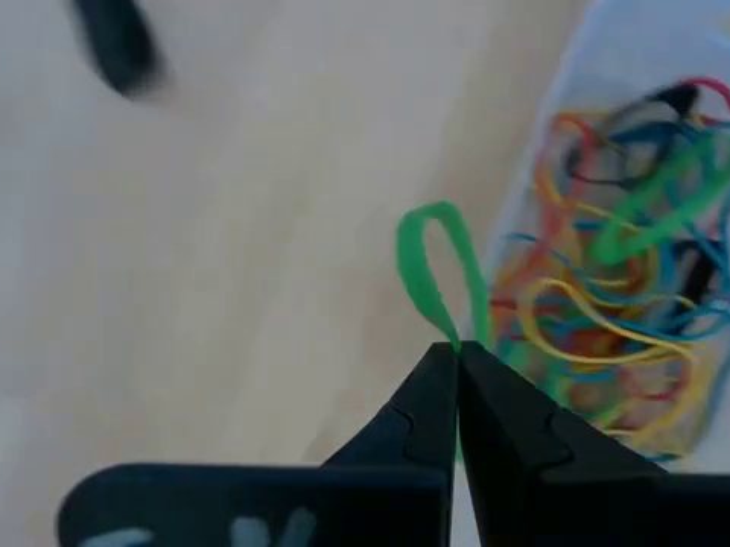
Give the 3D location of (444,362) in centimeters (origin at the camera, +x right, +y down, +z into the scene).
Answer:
(1.5, 1.7, 9.2)

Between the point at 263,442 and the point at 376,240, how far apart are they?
11.3cm

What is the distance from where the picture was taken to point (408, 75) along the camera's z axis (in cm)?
22.2

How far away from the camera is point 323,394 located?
0.777 ft

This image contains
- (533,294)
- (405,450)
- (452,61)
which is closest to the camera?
(405,450)

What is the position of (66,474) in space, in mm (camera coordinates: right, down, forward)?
(-150, 102, 254)

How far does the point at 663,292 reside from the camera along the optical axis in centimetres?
19.2

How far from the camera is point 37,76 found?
0.240m

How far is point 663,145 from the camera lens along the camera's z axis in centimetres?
19.6

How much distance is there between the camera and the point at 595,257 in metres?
0.197

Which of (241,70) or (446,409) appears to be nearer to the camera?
(446,409)

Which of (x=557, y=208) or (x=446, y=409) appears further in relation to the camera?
(x=557, y=208)

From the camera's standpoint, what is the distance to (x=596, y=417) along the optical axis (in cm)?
20.3

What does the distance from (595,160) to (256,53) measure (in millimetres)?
158

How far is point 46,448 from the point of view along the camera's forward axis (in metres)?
0.254

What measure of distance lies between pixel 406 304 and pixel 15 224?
19.3 centimetres

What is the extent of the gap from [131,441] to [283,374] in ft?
0.279

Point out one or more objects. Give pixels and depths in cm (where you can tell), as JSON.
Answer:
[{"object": "green rubber band", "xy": [434, 266]}, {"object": "bin", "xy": [571, 137], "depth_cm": 20.7}]
